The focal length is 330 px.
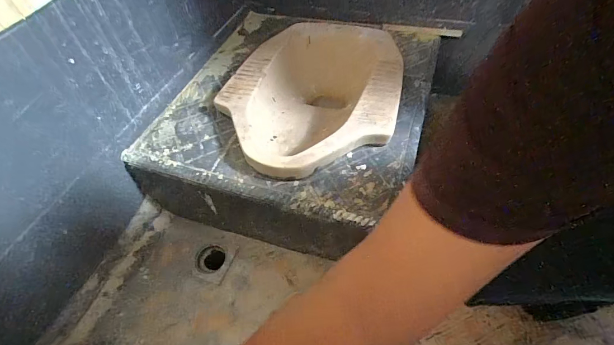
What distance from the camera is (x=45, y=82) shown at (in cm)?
53.0

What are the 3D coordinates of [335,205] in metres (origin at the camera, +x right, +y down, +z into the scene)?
(0.051, 0.060, 0.596)

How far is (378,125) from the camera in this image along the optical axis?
643mm

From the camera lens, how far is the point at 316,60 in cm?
85.2

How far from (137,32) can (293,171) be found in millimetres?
440

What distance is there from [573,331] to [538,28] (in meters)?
0.66

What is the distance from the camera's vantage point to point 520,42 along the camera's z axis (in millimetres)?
781

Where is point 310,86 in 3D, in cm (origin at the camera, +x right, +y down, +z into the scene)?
(1.0, -23.0, 87.6)

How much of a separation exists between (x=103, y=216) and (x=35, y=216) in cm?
13.8

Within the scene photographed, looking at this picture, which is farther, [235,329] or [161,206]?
[161,206]

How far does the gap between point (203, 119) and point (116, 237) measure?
12.90 inches

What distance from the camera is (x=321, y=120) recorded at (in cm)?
77.8

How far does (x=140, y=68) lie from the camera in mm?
700

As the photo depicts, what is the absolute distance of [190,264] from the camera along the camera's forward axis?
2.506ft

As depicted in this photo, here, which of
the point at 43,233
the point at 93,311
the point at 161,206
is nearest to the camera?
the point at 43,233

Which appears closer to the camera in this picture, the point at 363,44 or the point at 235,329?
the point at 235,329

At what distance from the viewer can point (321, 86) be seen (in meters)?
0.89

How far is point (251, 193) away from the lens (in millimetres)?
629

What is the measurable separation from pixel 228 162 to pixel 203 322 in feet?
1.06

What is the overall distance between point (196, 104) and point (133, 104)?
138mm

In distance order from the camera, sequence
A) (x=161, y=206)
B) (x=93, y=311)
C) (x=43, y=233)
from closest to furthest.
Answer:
(x=43, y=233)
(x=93, y=311)
(x=161, y=206)

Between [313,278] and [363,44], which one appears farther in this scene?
[363,44]

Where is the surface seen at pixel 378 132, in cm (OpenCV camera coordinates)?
(13.9, -7.7, 63.6)
